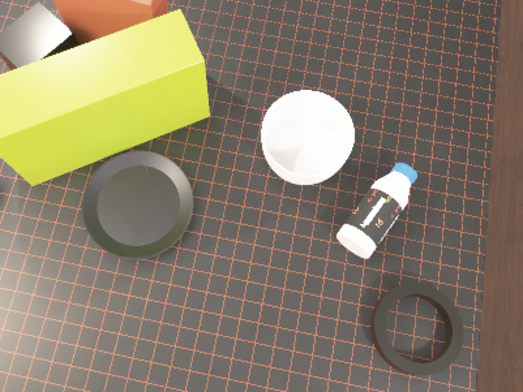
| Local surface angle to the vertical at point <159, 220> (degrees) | 90 degrees |
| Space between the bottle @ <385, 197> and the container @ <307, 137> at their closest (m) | 0.044 m |
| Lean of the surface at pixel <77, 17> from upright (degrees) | 0 degrees |
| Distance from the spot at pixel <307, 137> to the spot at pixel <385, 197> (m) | 0.132 m |
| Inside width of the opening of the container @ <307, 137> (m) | 0.110 m |
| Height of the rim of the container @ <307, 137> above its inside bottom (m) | 0.054 m |
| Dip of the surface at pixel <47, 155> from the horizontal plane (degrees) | 90 degrees |
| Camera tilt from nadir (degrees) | 16 degrees |
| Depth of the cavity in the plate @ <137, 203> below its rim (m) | 0.008 m |
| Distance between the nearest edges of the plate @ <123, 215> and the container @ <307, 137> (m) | 0.100 m |
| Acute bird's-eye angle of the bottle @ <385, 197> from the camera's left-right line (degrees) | 53 degrees |
